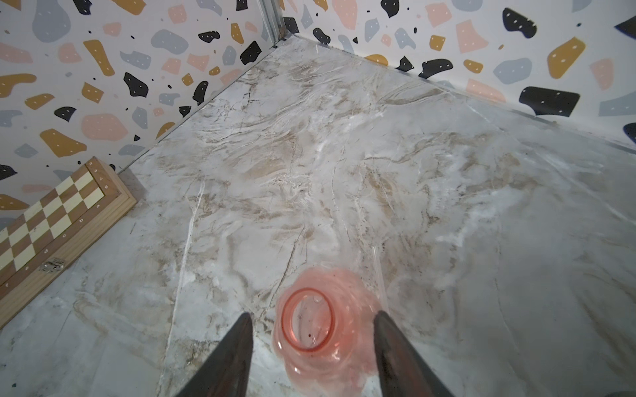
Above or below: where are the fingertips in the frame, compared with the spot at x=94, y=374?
In the frame, the fingertips are above the spot at x=94, y=374.
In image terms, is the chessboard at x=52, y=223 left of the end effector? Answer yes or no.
yes
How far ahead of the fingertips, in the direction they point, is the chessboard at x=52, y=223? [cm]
The remaining forward travel before the fingers are even with the chessboard at x=52, y=223 is 20.4 centimeters.
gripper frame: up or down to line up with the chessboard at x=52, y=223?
To aim directly at the chessboard at x=52, y=223, the end effector must shift, in its own frame, down.
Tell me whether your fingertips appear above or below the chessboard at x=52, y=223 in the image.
The fingertips appear below the chessboard at x=52, y=223 in the image.
